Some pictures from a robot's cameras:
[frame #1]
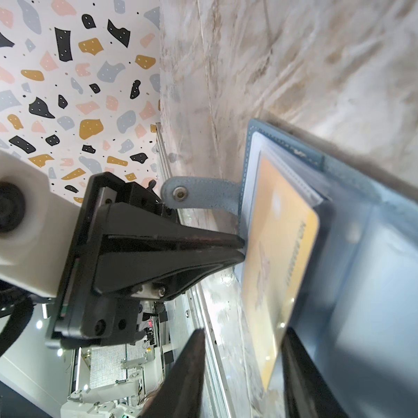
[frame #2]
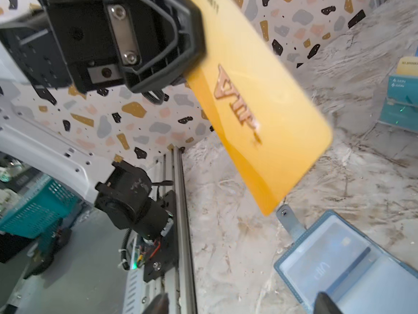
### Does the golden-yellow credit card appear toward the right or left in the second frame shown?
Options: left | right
right

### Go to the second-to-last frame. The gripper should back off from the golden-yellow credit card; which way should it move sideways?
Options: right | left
left

